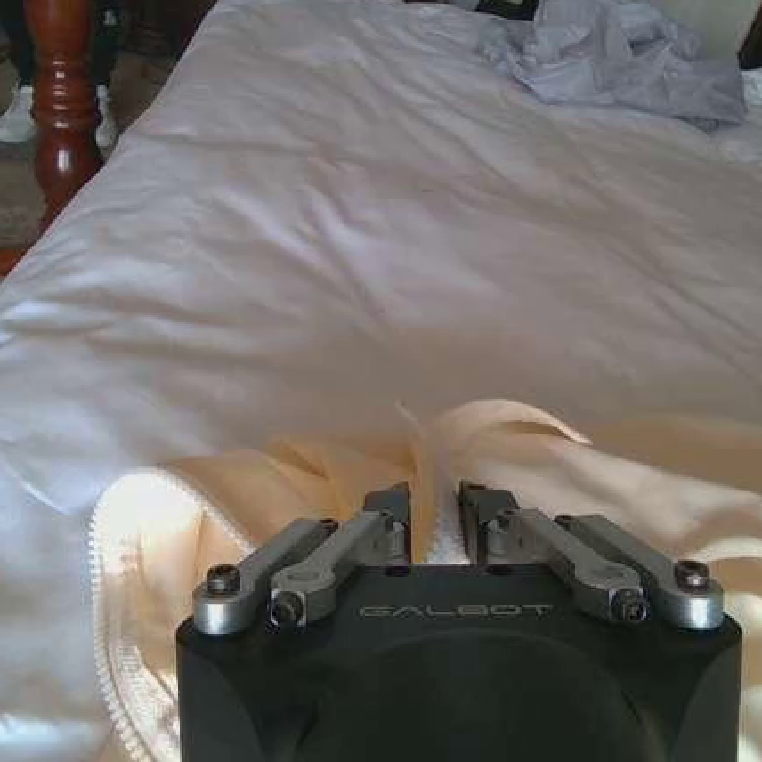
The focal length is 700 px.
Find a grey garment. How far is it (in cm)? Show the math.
Location: (616, 57)
Edges: (490, 33), (736, 65)
Size in pixels = √((736 - 490)² + (65 - 33)²) = 248 px
Real size ≈ 40.0 cm
Distance from the camera = focal length · real size / size in pixels = 700 · 40.0 / 248 = 112.9 cm
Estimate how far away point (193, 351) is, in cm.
40.9
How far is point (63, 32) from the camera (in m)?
1.016
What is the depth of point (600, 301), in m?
0.555
